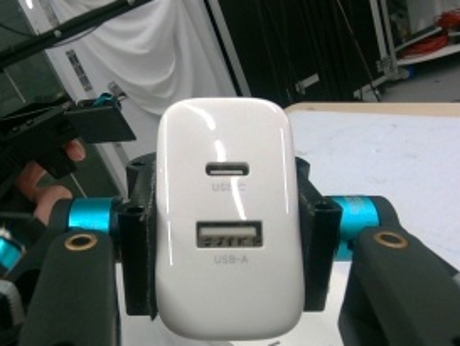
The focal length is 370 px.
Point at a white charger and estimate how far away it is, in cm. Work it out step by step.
Pixel: (224, 216)
Opposite edges: (230, 98), (230, 340)
Apparent span = 340 - 98 = 242 px
Actual span ≈ 6.1 cm
Distance from the camera = focal length × actual span / apparent span = 370 × 6.1 / 242 = 9.3 cm
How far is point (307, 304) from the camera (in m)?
0.095
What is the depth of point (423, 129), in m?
0.434
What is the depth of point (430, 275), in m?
0.064
